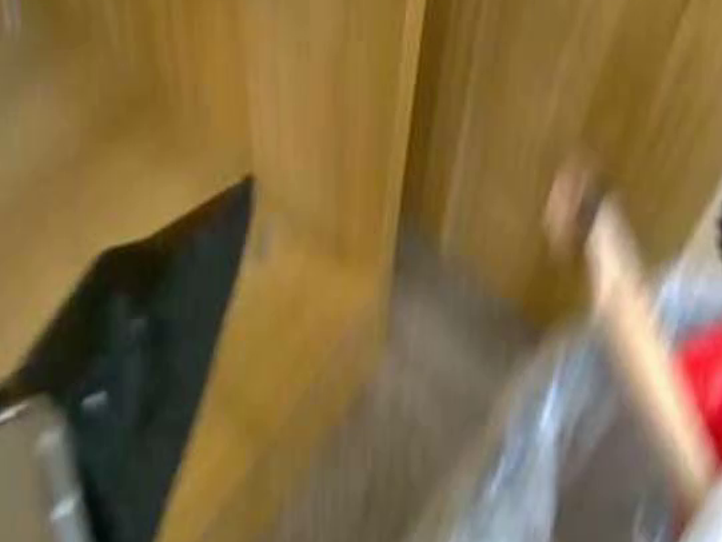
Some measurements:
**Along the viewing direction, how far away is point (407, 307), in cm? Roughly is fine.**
Approx. 52cm

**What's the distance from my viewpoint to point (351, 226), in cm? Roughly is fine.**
Approx. 41cm

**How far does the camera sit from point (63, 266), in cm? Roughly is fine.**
Approx. 41cm

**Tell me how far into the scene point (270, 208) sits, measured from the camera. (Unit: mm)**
Approx. 446mm

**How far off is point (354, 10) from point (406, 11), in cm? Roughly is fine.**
Approx. 3cm

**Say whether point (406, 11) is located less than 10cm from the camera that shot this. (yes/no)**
No

